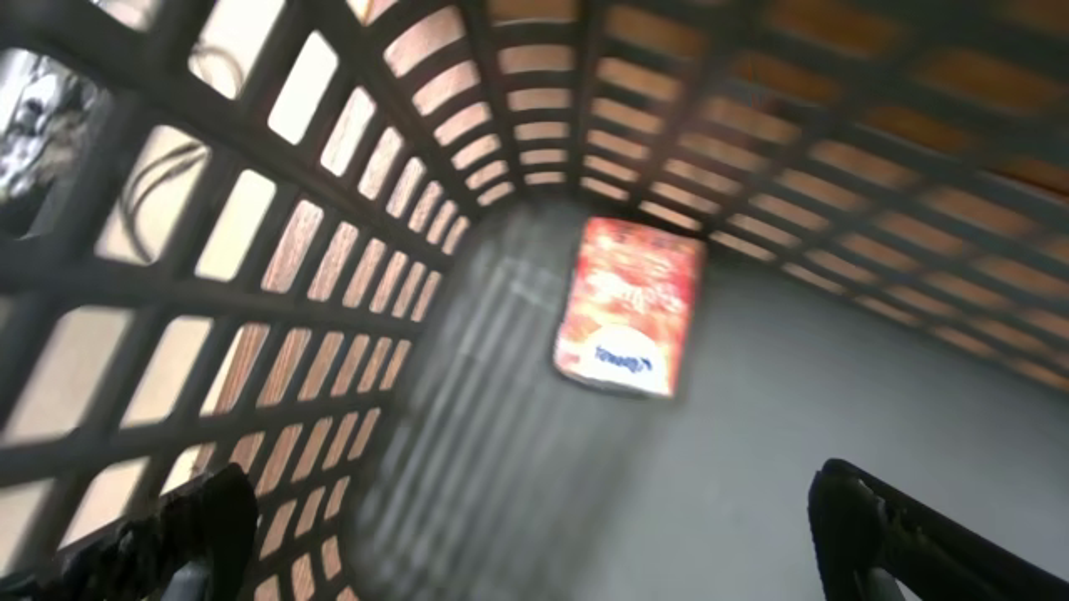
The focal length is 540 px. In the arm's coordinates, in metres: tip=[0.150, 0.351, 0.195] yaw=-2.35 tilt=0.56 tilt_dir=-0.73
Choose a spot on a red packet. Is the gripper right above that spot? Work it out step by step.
Red packet: pixel (622, 334)
Where the gripper would land: (546, 404)
Offset right in the image ≈ 0.034 m
Offset up in the image ≈ 0.034 m
Image right, in the arm's axes = (cos(yaw), sin(yaw)) = (cos(-2.35), sin(-2.35)) = (-0.703, -0.711)
Image up, in the arm's axes = (-sin(yaw), cos(yaw)) = (0.711, -0.703)
Move = offset right × image right + offset up × image up = 0.034 × (-0.703, -0.711) + 0.034 × (0.711, -0.703) = (0.000, -0.048) m
Goal = tip + move = (0.150, 0.351) + (0.000, -0.048) = (0.150, 0.303) m
Length of the move = √(0.000² + (-0.048)²) = 0.048 m
Lined up (within 0.02 m)? 0.048 ≥ 0.02, so no
